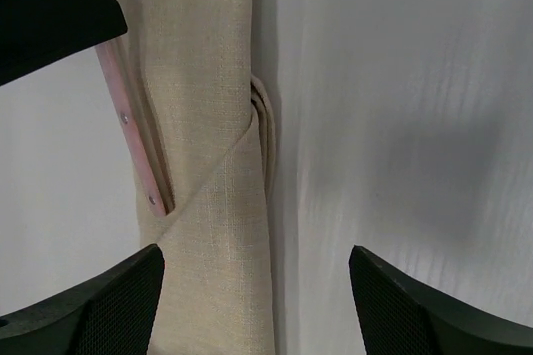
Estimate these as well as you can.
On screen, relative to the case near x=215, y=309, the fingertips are higher.
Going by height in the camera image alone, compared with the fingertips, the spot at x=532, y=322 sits lower.
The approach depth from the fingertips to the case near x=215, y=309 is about 1.1 centimetres.
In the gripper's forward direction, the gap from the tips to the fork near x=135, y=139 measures 7.6 centimetres.
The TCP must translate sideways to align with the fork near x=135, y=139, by 6.3 centimetres left.
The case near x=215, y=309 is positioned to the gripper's left.
